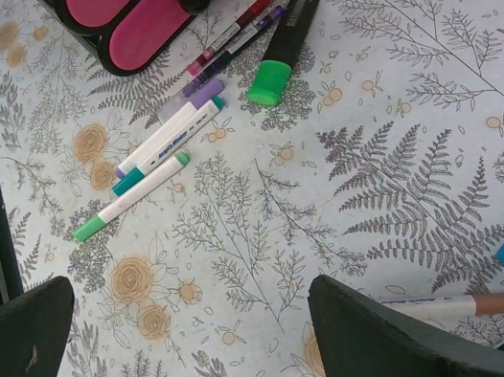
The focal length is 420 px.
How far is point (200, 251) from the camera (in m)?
0.335
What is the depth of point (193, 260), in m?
0.336
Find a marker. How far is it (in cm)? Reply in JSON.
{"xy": [170, 167], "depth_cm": 35.4}
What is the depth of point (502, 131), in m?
0.275
